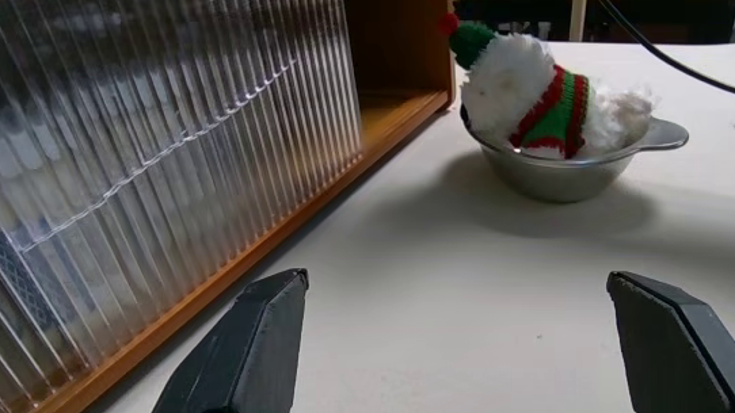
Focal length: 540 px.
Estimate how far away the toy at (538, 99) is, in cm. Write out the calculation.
True size ≈ 12.6 cm
Opposite edges: (460, 64), (632, 141)
Size in pixels = √((632 - 460)² + (141 - 64)²) = 188 px
Depth = focal length · true size / size in pixels = 540 · 12.6 / 188 = 36.2 cm
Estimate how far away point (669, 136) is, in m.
0.36
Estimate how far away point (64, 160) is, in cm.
20.7
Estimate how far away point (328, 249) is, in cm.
32.9
